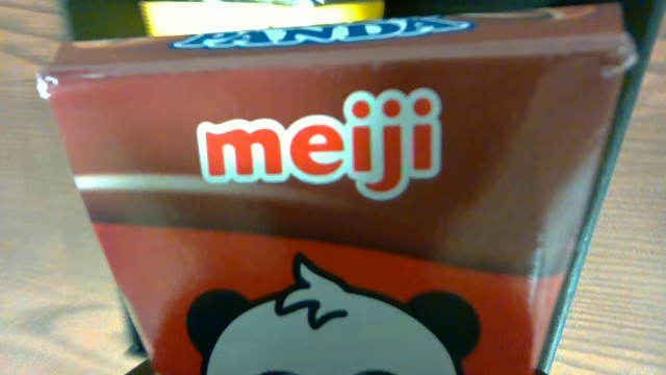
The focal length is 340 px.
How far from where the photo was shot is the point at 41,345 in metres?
0.31

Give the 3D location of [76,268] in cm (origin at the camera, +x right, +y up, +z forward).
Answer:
(-20.6, -6.7, 27.2)

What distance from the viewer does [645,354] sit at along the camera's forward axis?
0.21 m

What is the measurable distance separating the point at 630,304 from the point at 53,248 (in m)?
0.41

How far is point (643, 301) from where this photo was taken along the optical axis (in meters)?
0.20

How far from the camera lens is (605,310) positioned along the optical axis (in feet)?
0.68

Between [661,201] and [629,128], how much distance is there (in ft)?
0.15

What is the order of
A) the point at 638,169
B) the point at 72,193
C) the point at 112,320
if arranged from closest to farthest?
the point at 638,169, the point at 72,193, the point at 112,320

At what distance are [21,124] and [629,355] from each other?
1.434ft

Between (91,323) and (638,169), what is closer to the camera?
(638,169)

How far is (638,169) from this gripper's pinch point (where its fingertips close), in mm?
190

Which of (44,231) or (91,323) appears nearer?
(44,231)

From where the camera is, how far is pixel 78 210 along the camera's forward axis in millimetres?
252

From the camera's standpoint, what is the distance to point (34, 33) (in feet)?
0.69

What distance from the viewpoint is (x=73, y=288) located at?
0.920 feet

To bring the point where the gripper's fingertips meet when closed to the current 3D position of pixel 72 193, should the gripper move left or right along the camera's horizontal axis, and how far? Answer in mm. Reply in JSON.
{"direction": "left", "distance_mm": 190}

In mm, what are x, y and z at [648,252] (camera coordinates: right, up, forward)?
(183, -38, 192)

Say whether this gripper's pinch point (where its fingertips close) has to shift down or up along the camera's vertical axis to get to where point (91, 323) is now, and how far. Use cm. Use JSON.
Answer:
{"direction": "down", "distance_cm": 8.5}

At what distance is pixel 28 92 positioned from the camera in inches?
8.89

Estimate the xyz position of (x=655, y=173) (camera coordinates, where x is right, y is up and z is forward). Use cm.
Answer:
(17.3, 0.7, 17.8)

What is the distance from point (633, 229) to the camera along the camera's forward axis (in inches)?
7.45

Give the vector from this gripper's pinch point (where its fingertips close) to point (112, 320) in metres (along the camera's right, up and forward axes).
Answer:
(-0.185, -0.080, 0.190)

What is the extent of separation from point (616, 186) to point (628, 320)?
90 mm

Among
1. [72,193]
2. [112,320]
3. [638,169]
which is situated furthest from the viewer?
[112,320]

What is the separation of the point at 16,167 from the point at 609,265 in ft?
1.33

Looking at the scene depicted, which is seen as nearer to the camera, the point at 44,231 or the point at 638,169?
the point at 638,169
